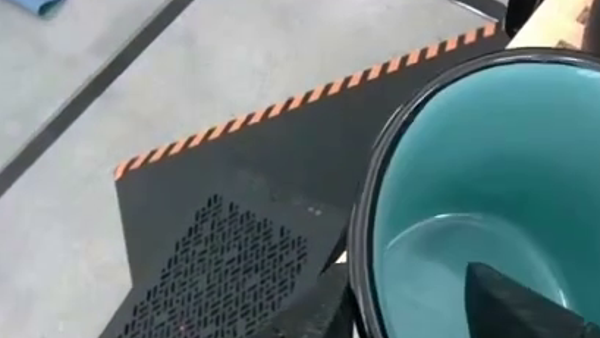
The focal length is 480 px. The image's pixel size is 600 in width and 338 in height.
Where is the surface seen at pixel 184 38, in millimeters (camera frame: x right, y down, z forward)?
(-330, -375, 1475)

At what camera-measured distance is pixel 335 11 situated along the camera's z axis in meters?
1.389

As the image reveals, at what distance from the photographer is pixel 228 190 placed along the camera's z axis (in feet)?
2.279

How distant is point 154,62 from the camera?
145.5cm

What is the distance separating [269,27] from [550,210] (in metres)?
1.355

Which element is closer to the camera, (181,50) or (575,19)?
(575,19)

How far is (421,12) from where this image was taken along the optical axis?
1.306 meters

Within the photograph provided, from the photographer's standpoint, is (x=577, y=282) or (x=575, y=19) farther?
(x=575, y=19)

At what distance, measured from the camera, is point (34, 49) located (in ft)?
5.195

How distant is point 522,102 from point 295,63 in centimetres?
122.8

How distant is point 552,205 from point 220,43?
4.522 feet

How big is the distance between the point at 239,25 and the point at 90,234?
0.703m

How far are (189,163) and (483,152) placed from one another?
3.491 ft

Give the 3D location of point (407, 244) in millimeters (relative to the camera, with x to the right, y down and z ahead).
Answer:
(33, 23, 140)

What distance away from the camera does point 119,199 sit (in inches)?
47.40

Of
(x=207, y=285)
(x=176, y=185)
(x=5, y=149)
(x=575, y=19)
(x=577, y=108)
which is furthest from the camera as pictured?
(x=5, y=149)

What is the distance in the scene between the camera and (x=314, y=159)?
3.326 ft

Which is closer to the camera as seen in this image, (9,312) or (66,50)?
(9,312)

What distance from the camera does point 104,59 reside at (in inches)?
58.81

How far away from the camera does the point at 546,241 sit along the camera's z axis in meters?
0.140

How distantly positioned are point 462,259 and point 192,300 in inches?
20.72

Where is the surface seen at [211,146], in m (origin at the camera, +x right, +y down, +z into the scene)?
(-0.201, -0.051, 1.159)

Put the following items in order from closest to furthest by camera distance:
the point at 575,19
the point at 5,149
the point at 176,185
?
the point at 575,19
the point at 176,185
the point at 5,149
